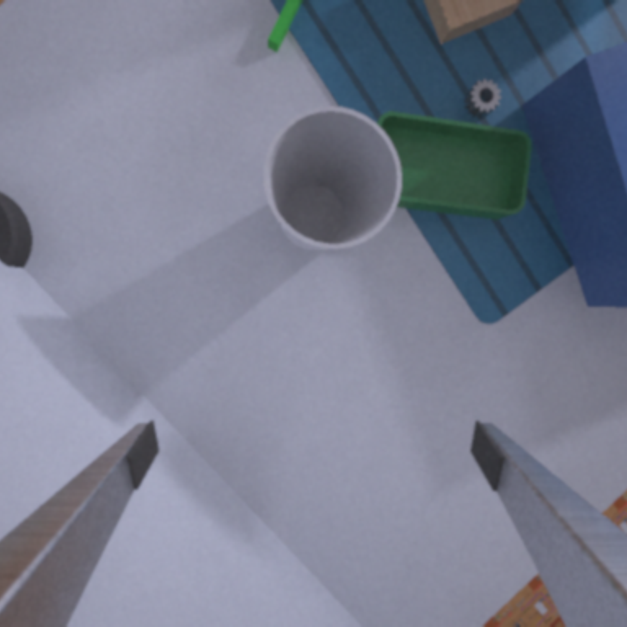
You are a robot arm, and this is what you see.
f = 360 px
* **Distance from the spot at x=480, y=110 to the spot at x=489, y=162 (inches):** 1.9
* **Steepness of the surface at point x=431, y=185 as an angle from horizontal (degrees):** 0
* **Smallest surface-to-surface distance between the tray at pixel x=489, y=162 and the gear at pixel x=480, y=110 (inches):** 0.7
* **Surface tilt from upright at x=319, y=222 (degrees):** 90
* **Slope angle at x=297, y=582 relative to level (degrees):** 90
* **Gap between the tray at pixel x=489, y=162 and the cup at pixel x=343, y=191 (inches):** 0.8
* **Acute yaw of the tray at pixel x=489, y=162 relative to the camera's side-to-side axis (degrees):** 6
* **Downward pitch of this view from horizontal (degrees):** 83
